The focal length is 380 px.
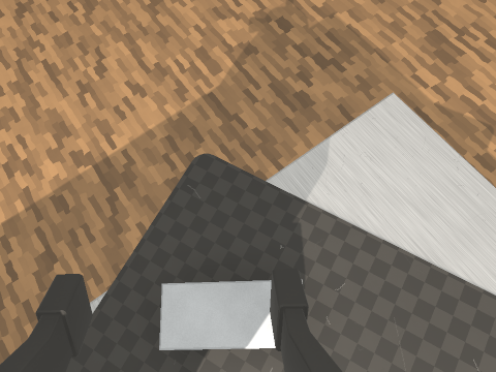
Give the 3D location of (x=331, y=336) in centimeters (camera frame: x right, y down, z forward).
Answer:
(6.1, 11.1, 28.3)

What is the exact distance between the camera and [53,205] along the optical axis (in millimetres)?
1174

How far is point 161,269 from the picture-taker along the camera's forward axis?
30.4 centimetres

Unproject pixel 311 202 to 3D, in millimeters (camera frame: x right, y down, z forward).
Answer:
(53, 14, 323)

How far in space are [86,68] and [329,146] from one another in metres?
1.277

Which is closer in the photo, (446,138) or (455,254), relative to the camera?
(455,254)

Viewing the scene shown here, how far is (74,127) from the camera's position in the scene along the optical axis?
4.173 feet

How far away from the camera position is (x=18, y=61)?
1.382 metres

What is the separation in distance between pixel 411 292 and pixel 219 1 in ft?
4.641

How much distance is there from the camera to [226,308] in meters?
0.243

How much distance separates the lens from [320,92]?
1.286 metres

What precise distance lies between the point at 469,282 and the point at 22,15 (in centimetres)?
174.7

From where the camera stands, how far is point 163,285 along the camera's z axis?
0.816 ft

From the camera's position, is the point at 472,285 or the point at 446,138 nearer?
the point at 472,285

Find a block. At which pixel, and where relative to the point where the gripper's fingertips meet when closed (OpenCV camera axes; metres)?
(216, 315), offset (0.007, 0.040, 0.091)

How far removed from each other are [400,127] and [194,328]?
245 millimetres

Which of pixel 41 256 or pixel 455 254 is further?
pixel 41 256

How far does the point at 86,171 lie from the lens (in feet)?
3.977
